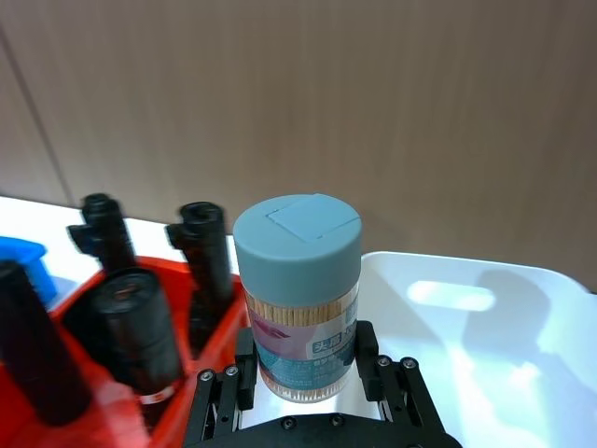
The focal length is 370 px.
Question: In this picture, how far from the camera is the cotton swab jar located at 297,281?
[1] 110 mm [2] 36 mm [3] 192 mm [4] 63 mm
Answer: 1

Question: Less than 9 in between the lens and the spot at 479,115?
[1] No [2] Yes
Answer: 1

